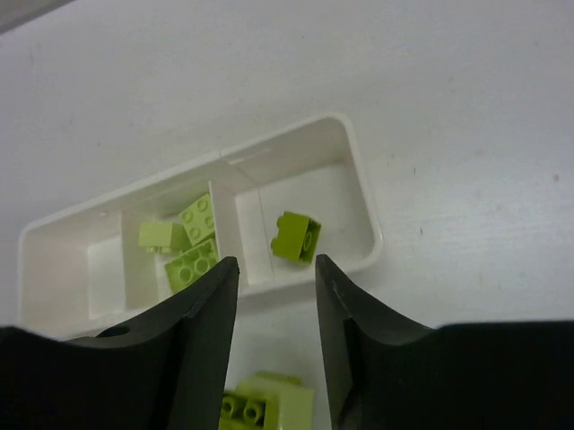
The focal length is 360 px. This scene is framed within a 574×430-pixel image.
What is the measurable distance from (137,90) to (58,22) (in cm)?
19.2

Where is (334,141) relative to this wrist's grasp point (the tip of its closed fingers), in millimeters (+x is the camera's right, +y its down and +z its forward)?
(36, -70, 91)

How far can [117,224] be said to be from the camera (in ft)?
1.01

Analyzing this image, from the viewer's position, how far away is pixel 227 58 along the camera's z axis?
0.34 m

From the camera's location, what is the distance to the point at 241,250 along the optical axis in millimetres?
278

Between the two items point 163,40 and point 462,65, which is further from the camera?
point 163,40

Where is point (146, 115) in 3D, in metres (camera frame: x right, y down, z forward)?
(-0.144, -0.104, 0.357)

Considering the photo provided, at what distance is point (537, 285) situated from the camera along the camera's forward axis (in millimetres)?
213

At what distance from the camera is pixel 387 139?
26.4 cm

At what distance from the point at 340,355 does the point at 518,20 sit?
28.6cm

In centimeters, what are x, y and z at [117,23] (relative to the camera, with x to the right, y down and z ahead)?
(-19.7, -22.3, 40.3)

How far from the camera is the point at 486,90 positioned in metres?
0.25

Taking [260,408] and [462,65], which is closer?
[260,408]

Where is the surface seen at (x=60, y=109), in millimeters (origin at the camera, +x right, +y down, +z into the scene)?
(-265, -126, 407)

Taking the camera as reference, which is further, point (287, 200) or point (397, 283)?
point (287, 200)

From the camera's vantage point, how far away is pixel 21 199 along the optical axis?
0.40 metres

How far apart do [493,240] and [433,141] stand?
0.258ft

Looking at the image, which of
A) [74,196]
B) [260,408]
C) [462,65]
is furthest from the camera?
[74,196]

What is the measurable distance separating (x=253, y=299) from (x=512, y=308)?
17.6 centimetres

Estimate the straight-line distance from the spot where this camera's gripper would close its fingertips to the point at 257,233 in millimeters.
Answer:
134

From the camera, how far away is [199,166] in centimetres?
24.4

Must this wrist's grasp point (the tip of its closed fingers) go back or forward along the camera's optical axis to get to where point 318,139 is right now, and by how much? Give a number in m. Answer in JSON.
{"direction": "forward", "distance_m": 0.088}

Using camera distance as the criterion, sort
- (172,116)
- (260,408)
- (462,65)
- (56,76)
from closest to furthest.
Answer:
(260,408) → (462,65) → (172,116) → (56,76)

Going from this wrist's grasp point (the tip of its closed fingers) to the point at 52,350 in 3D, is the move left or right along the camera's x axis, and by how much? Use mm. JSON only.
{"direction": "left", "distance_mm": 21}

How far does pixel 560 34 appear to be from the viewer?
23.8 centimetres

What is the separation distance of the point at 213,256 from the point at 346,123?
0.14 m

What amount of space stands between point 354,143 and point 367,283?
0.10m
